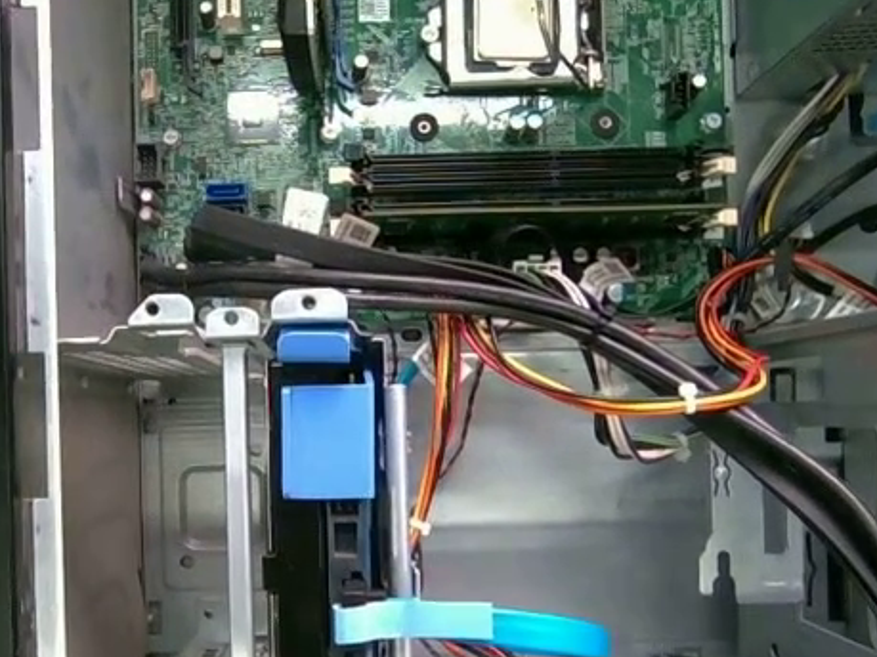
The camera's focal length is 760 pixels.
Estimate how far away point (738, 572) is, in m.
0.27
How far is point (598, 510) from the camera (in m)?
0.33
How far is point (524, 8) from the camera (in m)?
0.30
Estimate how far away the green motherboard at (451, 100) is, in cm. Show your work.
Physical size ≈ 24.4 cm
Opposite edges: (137, 109), (725, 93)
Apparent size = √((725 − 137)² + (109 − 93)²) = 588 px
Distance = focal length × physical size / apparent size = 760 × 24.4 / 588 = 31.5 cm
